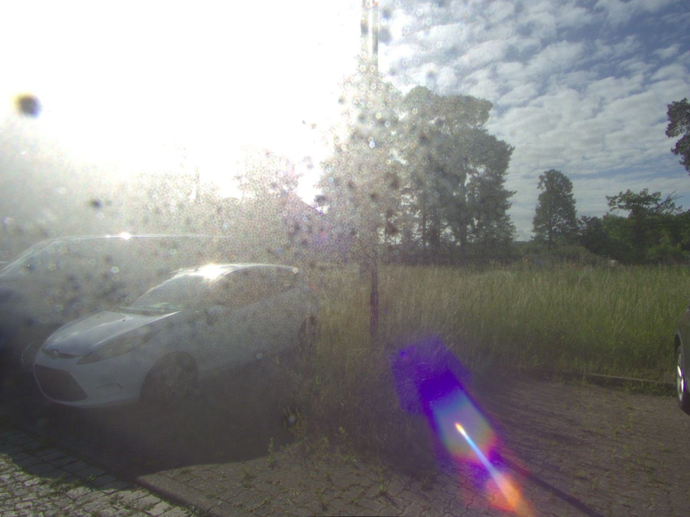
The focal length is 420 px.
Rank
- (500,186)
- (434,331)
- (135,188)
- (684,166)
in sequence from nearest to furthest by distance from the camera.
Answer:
1. (434,331)
2. (684,166)
3. (500,186)
4. (135,188)

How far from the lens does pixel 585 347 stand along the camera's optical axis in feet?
19.2

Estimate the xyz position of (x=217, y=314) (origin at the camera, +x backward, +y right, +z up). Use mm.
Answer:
(-4945, -1476, -629)

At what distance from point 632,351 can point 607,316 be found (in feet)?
2.39

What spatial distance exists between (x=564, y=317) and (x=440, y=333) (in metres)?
3.22

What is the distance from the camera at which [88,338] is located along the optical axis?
4.31m

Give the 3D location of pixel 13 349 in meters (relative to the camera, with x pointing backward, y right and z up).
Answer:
(-5.37, -4.14, -1.09)

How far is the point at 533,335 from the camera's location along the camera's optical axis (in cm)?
637

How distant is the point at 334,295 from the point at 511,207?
4053 centimetres

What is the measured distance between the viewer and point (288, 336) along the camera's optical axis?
6.13 meters

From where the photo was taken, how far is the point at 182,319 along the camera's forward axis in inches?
186

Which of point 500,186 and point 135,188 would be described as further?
point 135,188

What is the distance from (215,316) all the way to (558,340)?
476 cm

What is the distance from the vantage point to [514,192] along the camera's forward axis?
44631 mm

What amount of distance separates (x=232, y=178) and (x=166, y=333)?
66709 millimetres

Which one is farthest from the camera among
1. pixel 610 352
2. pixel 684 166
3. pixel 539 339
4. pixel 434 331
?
pixel 684 166

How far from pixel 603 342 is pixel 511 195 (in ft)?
138

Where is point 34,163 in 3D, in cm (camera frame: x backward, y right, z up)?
(-2544, -1824, 537)

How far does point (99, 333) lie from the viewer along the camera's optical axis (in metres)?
4.38

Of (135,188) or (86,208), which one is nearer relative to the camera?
(86,208)

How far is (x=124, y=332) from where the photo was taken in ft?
14.2

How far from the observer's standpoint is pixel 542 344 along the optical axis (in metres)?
6.21

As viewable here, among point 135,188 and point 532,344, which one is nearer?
point 532,344
